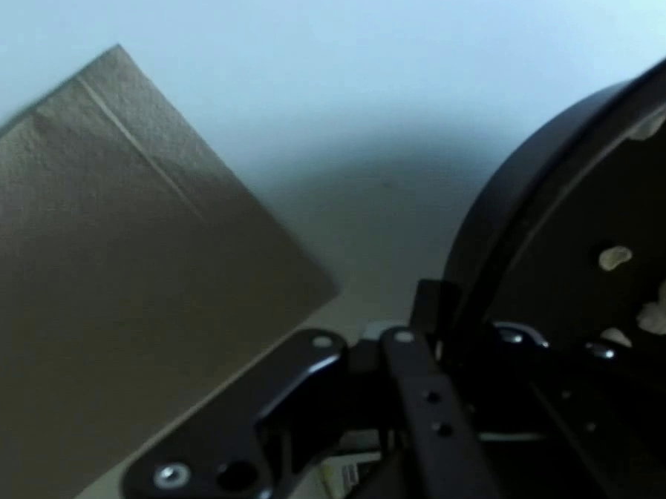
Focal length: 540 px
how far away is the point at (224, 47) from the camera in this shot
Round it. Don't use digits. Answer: fifteen centimetres
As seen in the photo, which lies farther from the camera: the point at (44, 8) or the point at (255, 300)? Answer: the point at (255, 300)
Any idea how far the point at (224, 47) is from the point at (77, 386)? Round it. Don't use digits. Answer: twelve centimetres
